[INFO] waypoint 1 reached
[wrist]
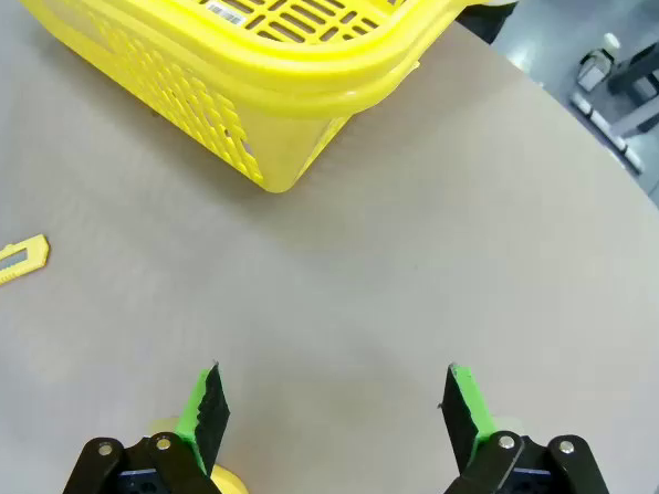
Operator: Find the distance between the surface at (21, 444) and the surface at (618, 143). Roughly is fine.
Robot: My estimate is 2015mm.
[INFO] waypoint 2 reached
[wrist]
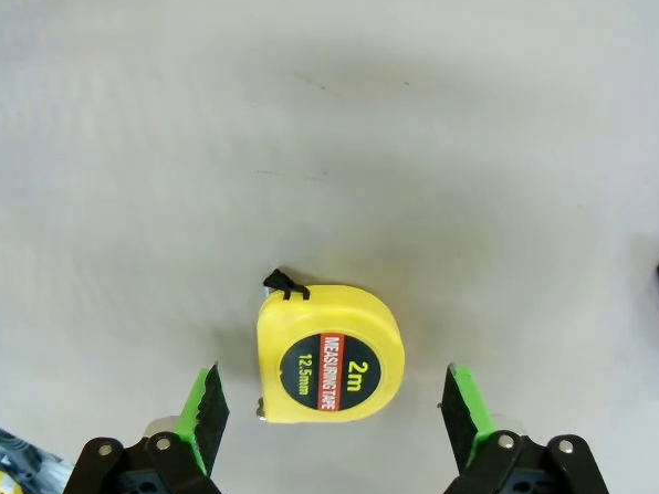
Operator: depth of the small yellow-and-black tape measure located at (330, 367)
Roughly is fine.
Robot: Depth: 147mm.
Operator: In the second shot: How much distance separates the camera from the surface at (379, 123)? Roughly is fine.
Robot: Its depth is about 137mm.
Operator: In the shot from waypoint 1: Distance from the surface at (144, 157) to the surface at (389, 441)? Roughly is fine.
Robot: Best guess: 255mm.
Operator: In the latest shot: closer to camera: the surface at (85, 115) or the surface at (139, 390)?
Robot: It looks like the surface at (85, 115) is nearer.
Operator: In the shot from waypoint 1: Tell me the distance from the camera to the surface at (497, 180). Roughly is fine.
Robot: 287mm, roughly.
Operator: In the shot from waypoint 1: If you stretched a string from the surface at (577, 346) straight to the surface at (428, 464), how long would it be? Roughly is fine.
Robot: Straight line: 151mm.
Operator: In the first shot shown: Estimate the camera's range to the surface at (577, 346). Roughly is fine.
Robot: About 270mm from the camera.
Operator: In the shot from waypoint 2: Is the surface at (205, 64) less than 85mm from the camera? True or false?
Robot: false
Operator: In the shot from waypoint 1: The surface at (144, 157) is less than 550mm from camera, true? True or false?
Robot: true
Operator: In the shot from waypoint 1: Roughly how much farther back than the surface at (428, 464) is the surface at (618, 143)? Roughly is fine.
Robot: My estimate is 1166mm.
